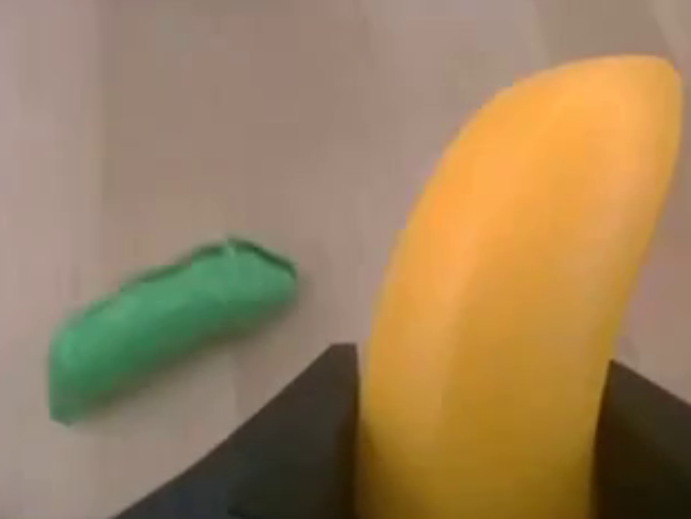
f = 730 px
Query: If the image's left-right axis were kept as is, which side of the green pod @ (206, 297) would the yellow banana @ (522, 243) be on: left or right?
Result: right
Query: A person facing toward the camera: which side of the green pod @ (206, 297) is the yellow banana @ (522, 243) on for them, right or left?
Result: left
